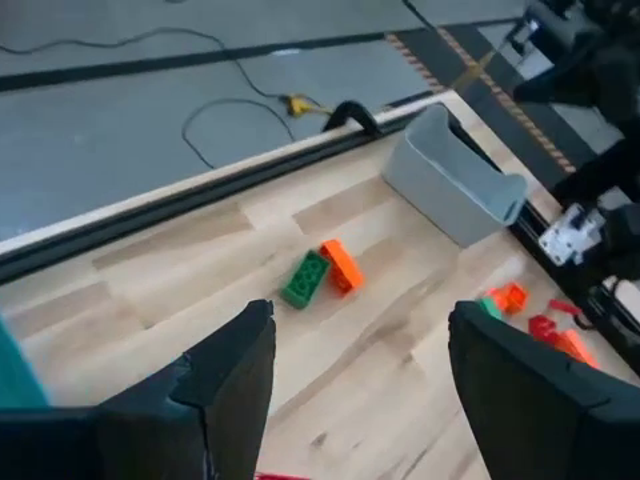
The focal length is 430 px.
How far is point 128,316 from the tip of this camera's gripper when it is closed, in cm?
35.4

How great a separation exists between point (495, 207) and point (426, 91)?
2.035m

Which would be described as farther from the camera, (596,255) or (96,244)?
(596,255)

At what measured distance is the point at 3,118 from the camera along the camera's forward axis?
1.377 meters

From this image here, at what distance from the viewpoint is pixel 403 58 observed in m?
2.597

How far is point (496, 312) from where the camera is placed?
0.557 m

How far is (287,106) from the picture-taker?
76.88 inches

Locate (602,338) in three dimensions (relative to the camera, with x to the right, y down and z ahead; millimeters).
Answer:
(439, 153, 661)

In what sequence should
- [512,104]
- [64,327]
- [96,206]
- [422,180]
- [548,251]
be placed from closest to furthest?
[64,327], [422,180], [548,251], [96,206], [512,104]

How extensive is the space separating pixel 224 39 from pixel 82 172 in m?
1.007

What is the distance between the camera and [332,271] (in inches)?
19.94

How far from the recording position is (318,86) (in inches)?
83.57

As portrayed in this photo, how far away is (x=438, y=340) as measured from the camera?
1.748ft

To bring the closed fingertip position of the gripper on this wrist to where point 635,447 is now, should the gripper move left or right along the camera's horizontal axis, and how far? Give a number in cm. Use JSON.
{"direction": "right", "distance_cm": 2.6}

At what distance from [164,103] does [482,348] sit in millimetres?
1799

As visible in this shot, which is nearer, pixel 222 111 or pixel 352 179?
pixel 352 179

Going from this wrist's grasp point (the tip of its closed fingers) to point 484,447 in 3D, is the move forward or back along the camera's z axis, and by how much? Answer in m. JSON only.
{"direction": "back", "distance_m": 0.023}

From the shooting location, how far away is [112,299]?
40.6cm

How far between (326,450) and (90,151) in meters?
1.377

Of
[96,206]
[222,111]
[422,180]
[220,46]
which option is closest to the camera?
[422,180]

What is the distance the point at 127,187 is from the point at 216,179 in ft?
3.451

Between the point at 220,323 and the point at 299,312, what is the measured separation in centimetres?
8.8

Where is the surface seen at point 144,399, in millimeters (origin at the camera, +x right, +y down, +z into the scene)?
(-25, 22, 60)

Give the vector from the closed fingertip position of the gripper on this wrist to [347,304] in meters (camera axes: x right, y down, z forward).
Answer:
(0.021, 0.056, 0.399)

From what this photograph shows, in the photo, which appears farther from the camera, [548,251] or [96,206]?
[96,206]

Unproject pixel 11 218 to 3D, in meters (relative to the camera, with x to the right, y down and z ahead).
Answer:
(-0.880, -0.063, 1.229)

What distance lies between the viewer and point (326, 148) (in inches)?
24.28
